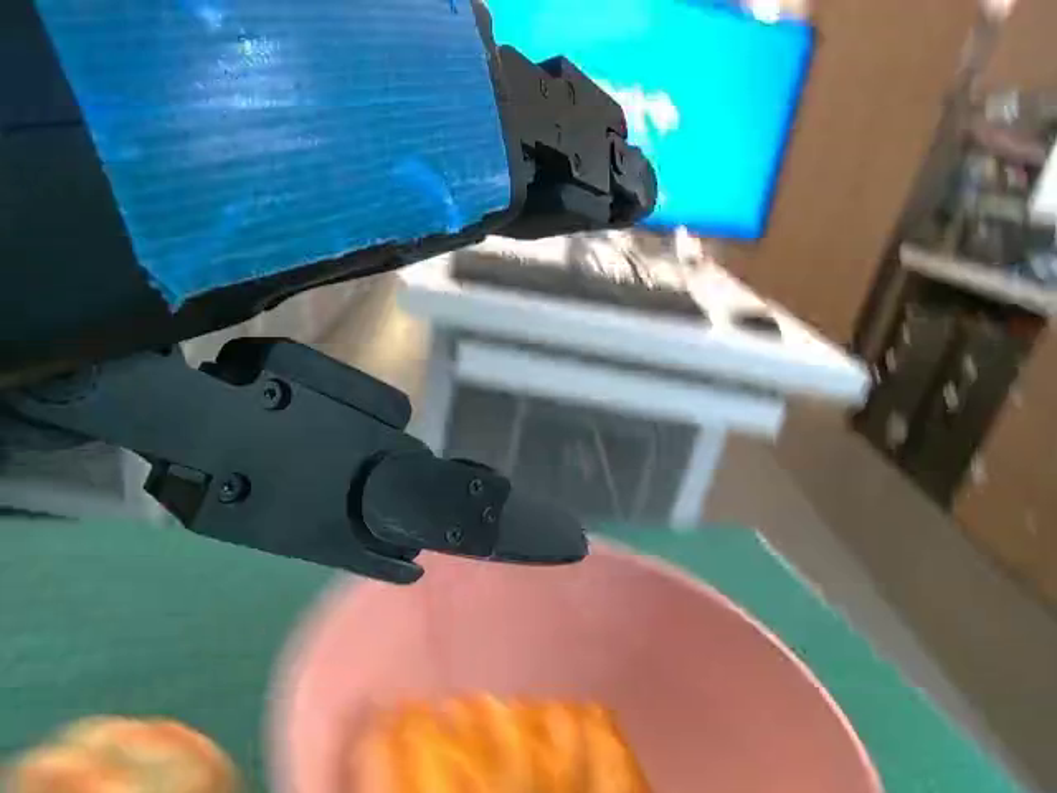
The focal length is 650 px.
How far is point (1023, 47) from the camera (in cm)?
267.0
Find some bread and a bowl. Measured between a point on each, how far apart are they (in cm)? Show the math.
Bread: pixel (486, 744), depth ~ 22.0 cm
Bowl: pixel (694, 643), depth ~ 29.5 cm
Offset in the image plane ~ 9.1 cm
Depth offset = 29.5 - 22.0 = 7.5 cm
Total distance = sqrt(offset in the image plane**2 + depth offset**2) = sqrt(9.1**2 + 7.5**2) = 11.8 cm
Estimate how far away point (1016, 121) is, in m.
2.633
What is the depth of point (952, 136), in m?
2.929
